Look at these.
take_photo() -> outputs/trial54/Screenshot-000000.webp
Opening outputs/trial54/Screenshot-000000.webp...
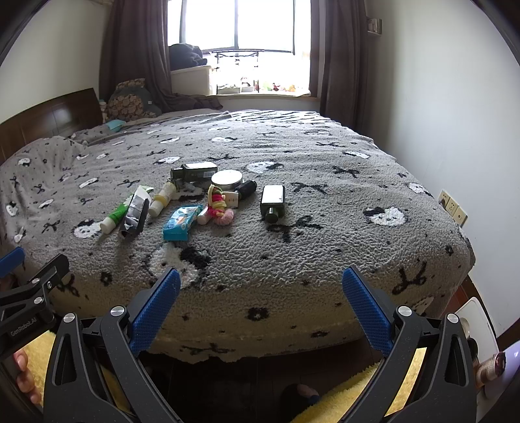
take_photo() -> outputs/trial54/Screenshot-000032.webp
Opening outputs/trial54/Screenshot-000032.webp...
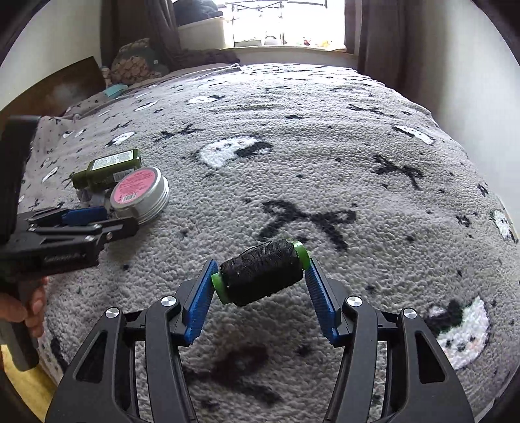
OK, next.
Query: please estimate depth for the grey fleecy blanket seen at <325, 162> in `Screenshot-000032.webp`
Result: 8.6 in
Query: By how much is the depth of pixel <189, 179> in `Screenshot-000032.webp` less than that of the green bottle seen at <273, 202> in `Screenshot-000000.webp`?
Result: 4.1 in
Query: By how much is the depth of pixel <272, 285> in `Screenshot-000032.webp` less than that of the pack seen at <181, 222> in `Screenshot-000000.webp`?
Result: 7.3 in
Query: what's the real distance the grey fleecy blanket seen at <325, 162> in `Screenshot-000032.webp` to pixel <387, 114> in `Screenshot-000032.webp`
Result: 10.8 in
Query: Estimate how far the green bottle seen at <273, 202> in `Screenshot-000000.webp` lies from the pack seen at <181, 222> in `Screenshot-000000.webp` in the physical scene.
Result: 5.7 in
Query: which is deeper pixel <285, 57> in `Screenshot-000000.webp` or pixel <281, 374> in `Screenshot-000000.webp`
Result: pixel <285, 57> in `Screenshot-000000.webp`
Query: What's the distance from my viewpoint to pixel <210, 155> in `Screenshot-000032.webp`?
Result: 9.5 in
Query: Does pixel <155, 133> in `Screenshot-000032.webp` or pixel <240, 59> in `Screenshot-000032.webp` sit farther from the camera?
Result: pixel <240, 59> in `Screenshot-000032.webp`
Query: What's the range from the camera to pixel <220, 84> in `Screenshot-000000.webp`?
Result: 67.9 in
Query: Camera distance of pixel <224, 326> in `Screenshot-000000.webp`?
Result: 9.5 in
